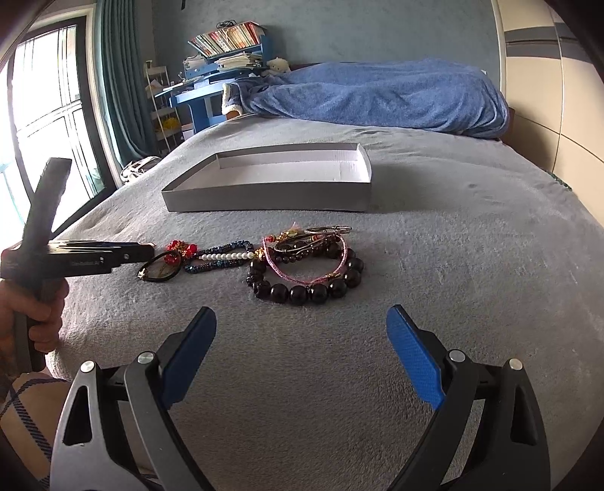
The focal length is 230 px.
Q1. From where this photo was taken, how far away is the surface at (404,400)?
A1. about 10.1 centimeters

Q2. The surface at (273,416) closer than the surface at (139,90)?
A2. yes

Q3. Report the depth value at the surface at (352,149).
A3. about 39.0 centimeters

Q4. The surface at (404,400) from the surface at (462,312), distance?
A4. about 8.4 centimeters

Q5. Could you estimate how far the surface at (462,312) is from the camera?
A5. about 14.0 centimeters

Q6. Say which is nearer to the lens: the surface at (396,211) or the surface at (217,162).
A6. the surface at (396,211)

